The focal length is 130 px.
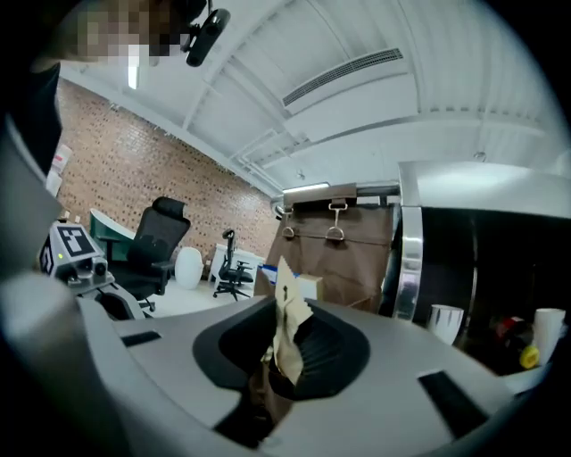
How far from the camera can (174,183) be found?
202.4 cm

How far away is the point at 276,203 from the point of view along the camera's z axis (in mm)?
347

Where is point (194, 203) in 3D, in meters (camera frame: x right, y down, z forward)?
(-1.739, -0.476, 2.319)

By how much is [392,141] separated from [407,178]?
2290mm

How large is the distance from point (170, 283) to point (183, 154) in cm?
236.1

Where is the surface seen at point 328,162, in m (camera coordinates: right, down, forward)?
(0.817, -1.218, 2.298)

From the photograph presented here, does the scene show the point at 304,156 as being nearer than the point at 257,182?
Yes

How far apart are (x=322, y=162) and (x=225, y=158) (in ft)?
6.692

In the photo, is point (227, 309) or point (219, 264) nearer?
point (227, 309)

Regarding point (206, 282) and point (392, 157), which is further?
point (206, 282)

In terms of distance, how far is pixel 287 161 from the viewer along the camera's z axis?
2.534m

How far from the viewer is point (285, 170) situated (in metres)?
2.875

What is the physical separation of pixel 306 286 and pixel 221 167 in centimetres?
316.4

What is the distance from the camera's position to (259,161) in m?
2.744

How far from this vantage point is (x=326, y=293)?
0.199 metres

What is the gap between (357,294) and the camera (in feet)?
0.566

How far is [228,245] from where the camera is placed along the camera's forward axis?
6.563 ft

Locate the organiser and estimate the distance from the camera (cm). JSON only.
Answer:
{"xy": [343, 259], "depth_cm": 20.3}

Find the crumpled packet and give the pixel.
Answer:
(287, 325)
